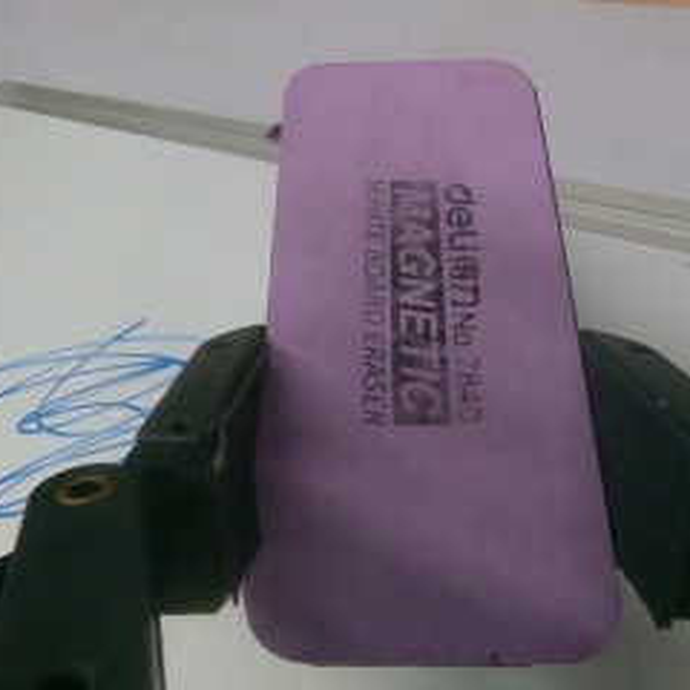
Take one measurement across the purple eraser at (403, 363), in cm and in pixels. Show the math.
Physical span: about 4.5 cm
Edge pixels: (268, 363), (579, 363)
Apparent span = 579 - 268 = 311 px
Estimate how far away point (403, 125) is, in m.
0.111
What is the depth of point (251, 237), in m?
0.230
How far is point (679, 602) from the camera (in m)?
0.072
